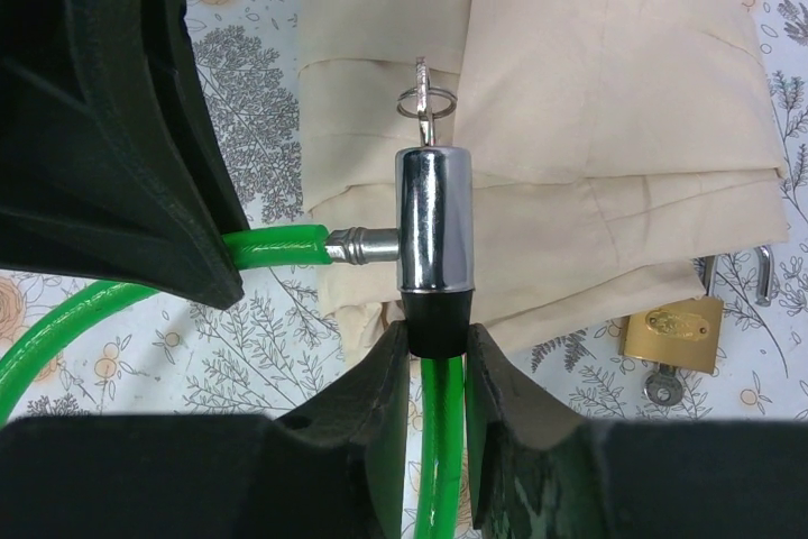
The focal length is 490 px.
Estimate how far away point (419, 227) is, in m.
0.129
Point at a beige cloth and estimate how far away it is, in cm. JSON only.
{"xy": [612, 122], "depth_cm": 22.7}
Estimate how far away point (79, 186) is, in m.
0.114
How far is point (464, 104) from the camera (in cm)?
21.9
